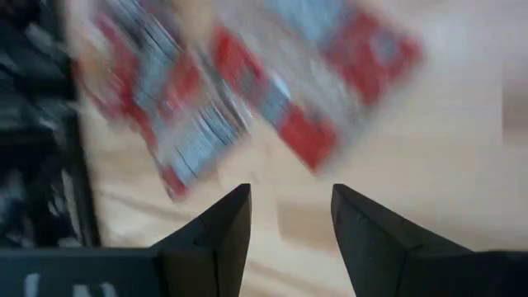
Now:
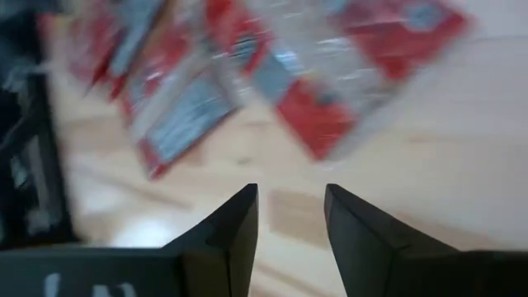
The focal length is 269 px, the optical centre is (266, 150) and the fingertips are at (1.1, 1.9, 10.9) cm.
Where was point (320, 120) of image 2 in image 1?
[314, 137]
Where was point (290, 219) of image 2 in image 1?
[300, 227]
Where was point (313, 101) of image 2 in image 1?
[306, 120]
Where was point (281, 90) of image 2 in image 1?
[279, 113]
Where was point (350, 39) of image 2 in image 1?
[331, 68]
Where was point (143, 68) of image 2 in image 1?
[163, 101]
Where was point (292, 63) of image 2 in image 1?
[286, 90]
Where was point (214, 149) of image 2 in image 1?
[228, 169]
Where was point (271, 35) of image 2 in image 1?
[267, 67]
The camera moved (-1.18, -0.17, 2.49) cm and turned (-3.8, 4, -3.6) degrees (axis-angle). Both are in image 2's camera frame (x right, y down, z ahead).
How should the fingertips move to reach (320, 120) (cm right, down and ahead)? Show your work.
In image 1: (314, 137)
Lens distortion: small
With the camera's turn undone = (314, 137) rotated by (3.8, -4, 3.6) degrees = (296, 122)
Disparity in x = 296 - 320 = -24 px
Pixels from centre = 296 - 266 = 30 px
Depth = (focal length × move right - pixels from centre × move ahead) / disparity = (269 × (-1.18) - 30 × 2.49) / (-24) = (-317.42 - 74.7) / (-24) = -392.12 / (-24) = 16.3 cm
Right of the camera = (x - centre x) × depth / focal length = (320 - 266) × 16.3 / 269 = 3.3 cm
Down from the camera = (y - centre y) × depth / focal length = (120 - 150) × 16.3 / 269 = -1.8 cm
Offset = (right, down, depth) - fingertips = (3.3, -1.8, 16.3) - (1.1, 1.9, 10.9) = (2.2, -3.7, 5.4) cm
If I closed now, would that point be between the fingertips? no
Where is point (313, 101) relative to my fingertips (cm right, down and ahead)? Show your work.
In image 1: (306, 120)
Lens distortion: small
With the camera's turn undone = (306, 120) rotated by (3.8, -4, 3.6) degrees = (290, 104)
Disparity in x = 290 - 313 = -23 px
Pixels from centre = 290 - 266 = 24 px
Depth = (focal length × move right - pixels from centre × move ahead) / disparity = (269 × (-1.18) - 24 × 2.49) / (-23) = (-317.42 - 59.76) / (-23) = -377.18 / (-23) = 16.4 cm
Right of the camera = (x - centre x) × depth / focal length = (313 - 266) × 16.4 / 269 = 2.9 cm
Down from the camera = (y - centre y) × depth / focal length = (101 - 150) × 16.4 / 269 = -3.0 cm
Offset = (right, down, depth) - fingertips = (2.9, -3.0, 16.4) - (1.1, 1.9, 10.9) = (1.8, -4.9, 5.5) cm
If I closed now, would that point be between the fingertips? no
